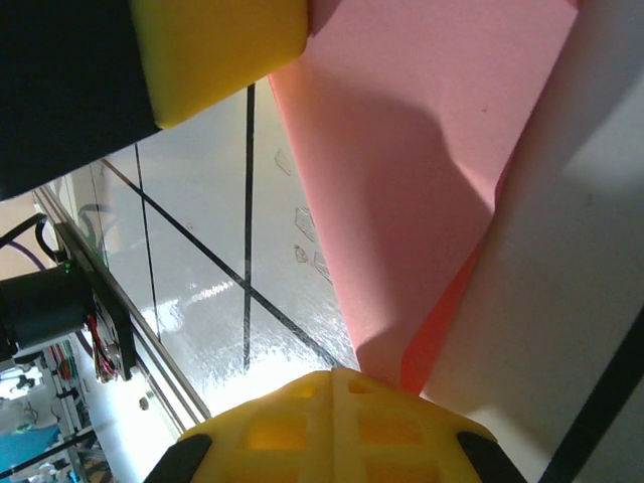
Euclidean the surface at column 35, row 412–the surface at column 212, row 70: 136.5 centimetres
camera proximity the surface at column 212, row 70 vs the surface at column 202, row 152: the surface at column 212, row 70
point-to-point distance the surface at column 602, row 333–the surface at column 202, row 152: 12.6 centimetres
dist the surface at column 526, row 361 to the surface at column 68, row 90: 8.9 centimetres
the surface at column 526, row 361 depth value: 6.9 centimetres
